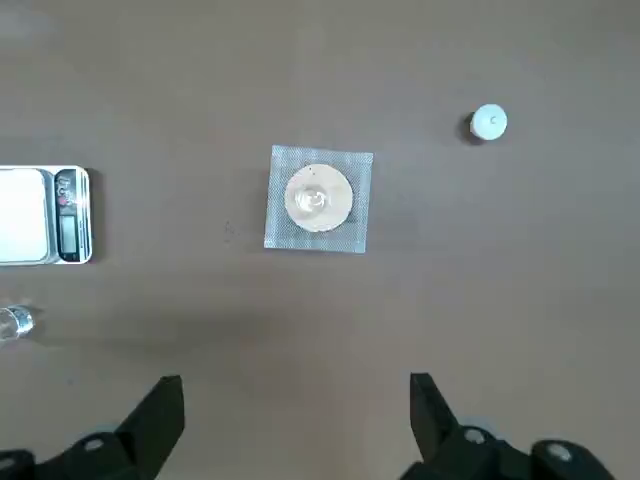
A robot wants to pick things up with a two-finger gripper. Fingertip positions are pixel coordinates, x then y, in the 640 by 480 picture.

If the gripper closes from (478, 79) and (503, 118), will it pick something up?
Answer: No

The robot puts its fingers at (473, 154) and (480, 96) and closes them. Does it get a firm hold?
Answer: Yes

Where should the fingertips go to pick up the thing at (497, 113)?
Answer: [[471, 105], [492, 147]]

